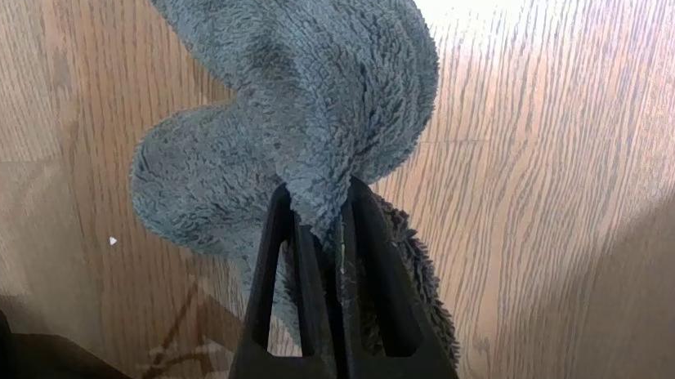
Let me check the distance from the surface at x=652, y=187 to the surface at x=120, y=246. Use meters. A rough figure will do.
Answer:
Looks like 0.51 m.
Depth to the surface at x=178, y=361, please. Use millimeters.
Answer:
About 532 mm.
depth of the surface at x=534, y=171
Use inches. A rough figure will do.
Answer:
Somewhere near 20 in.
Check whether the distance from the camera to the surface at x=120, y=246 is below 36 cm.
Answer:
no
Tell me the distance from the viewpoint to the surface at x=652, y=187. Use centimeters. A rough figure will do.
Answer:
Around 53 cm.
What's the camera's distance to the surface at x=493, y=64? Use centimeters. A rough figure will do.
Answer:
Roughly 46 cm from the viewpoint.
